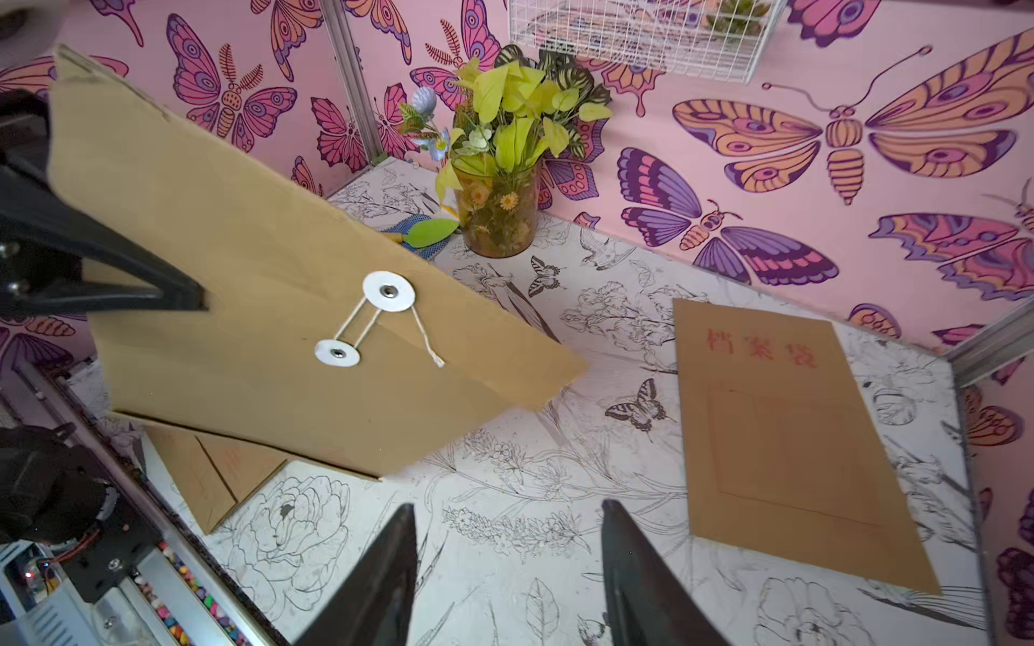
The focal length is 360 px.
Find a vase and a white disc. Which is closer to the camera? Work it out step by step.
Vase: at (497, 203), depth ≈ 60.0 cm
White disc: at (389, 292), depth ≈ 17.9 cm
Depths: 17.9 < 60.0
Closer: white disc
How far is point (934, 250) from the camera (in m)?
0.48
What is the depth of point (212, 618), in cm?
37.7
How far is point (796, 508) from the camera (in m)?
0.42
